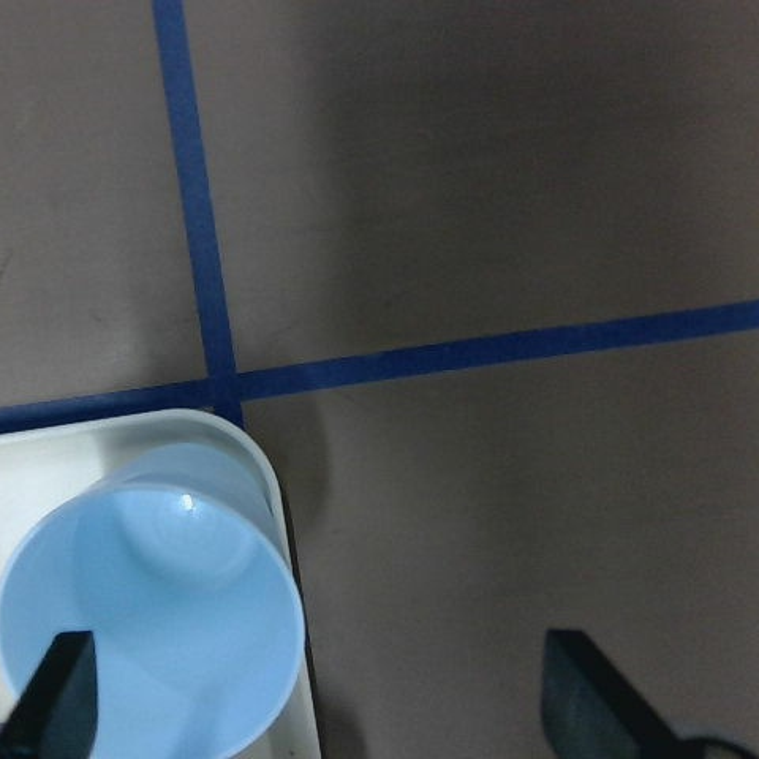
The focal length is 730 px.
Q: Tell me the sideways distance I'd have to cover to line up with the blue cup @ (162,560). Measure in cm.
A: 5.1 cm left
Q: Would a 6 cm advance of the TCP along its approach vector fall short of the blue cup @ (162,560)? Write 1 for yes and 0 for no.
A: 1
